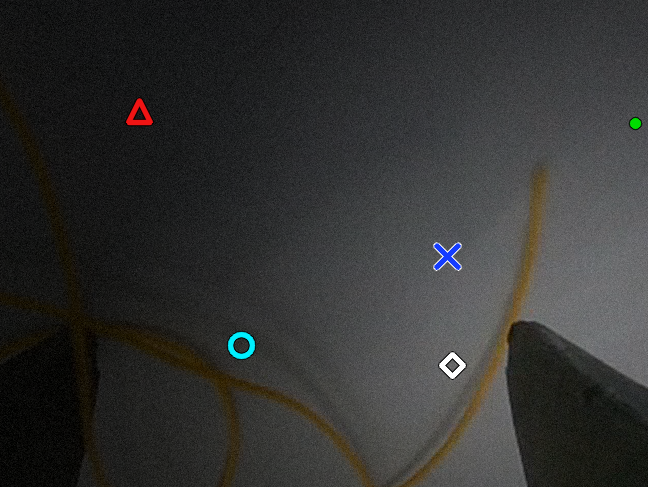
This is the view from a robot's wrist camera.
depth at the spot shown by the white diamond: 19 centimeters
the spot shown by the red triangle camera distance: 13 centimeters
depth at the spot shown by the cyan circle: 16 centimeters
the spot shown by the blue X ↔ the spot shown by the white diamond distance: 3 centimeters
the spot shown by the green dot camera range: 17 centimeters
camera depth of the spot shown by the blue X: 17 centimeters
